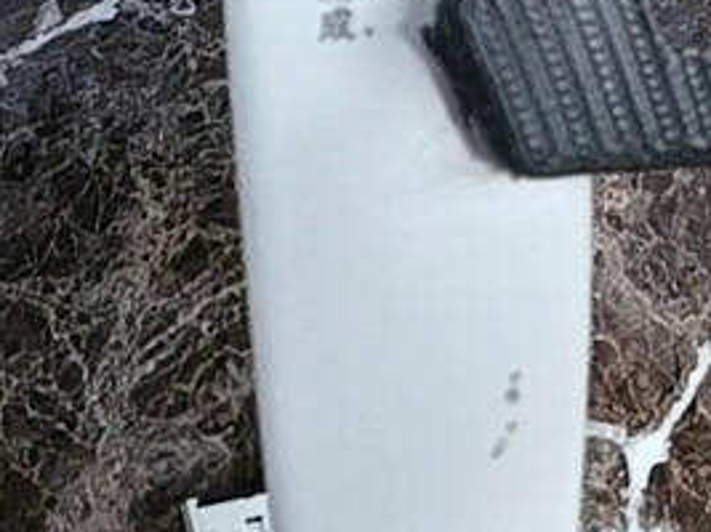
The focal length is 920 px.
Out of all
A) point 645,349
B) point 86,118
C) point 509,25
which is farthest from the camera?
point 645,349

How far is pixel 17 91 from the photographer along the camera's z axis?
0.835ft

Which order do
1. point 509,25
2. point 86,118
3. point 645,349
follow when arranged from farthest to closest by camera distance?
point 645,349
point 86,118
point 509,25

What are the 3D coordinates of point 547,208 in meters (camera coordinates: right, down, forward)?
(0.015, -0.004, 0.069)

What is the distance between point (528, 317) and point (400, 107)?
0.064 ft

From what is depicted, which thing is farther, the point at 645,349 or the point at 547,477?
the point at 645,349

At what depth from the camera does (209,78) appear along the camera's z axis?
27.3cm

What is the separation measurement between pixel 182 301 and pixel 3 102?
0.08 meters

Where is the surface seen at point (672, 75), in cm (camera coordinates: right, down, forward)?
(2.3, -1.4, 6.4)

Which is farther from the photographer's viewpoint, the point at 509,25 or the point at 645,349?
the point at 645,349

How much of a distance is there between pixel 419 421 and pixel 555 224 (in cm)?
1.9

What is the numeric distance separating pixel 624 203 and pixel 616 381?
0.06 metres

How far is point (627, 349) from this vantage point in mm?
278

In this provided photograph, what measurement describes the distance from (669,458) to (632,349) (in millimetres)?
36

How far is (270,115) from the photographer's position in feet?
0.21

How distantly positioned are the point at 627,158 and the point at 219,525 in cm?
16.3

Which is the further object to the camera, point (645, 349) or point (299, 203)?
point (645, 349)

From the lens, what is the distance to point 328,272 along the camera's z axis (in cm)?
6.8

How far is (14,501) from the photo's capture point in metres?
0.21

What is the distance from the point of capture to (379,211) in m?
0.07

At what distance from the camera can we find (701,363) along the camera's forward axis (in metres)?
0.28

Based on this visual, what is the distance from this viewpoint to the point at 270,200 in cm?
6.7

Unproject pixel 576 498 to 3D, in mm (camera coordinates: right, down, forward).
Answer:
(19, 20, 77)
